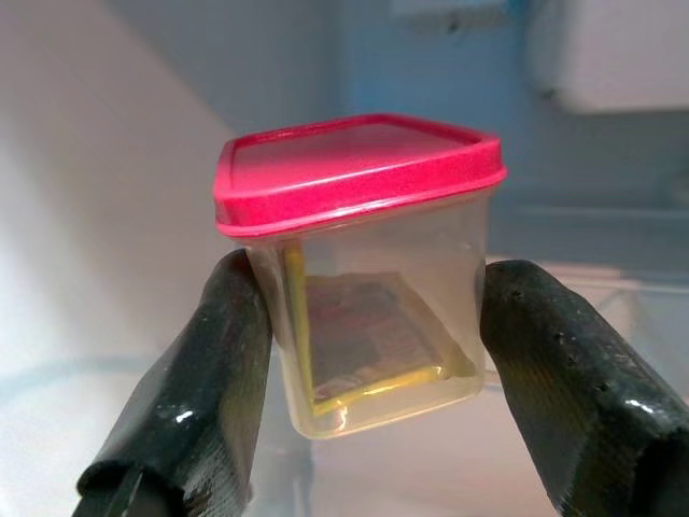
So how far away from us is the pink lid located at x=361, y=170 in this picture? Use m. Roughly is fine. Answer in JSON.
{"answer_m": 0.08}
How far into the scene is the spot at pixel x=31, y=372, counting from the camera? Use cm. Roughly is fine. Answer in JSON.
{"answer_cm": 13}
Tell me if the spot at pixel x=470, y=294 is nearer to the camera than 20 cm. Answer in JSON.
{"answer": true}
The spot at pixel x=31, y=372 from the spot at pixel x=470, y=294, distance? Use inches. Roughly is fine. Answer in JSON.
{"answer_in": 5}
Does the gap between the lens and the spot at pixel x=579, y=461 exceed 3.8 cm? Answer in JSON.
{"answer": true}
